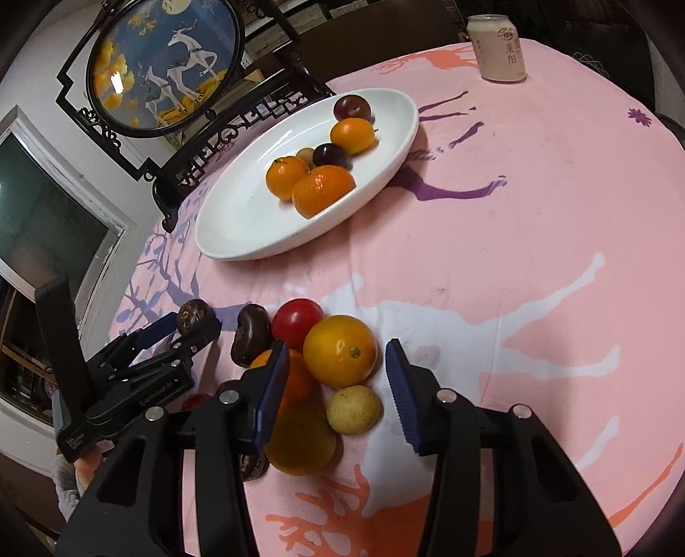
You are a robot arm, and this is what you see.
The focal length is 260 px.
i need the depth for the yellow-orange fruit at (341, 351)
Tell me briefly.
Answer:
4.4 inches or so.
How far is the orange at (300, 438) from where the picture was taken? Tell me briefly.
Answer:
Around 4.0 inches.
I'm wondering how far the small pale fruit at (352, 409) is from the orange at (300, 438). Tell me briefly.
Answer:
About 1.1 inches apart.
